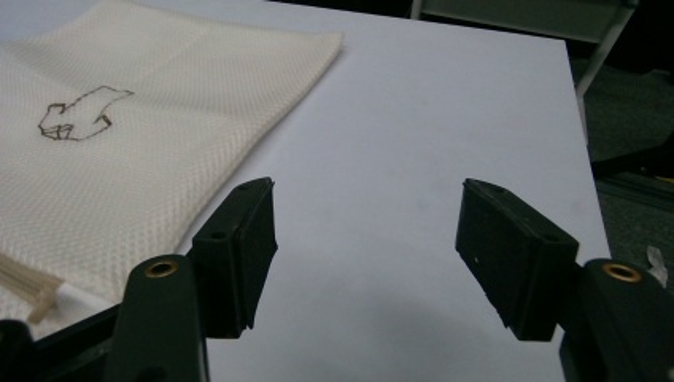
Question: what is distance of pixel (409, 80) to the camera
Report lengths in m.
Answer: 0.295

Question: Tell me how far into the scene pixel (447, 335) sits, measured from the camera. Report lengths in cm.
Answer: 15.2

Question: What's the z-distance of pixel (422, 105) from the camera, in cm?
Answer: 27.0

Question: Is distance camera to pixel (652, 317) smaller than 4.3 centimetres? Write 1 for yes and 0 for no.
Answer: 0

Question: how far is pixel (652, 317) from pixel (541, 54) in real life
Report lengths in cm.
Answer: 34.3

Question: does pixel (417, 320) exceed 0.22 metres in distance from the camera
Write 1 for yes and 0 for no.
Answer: 0

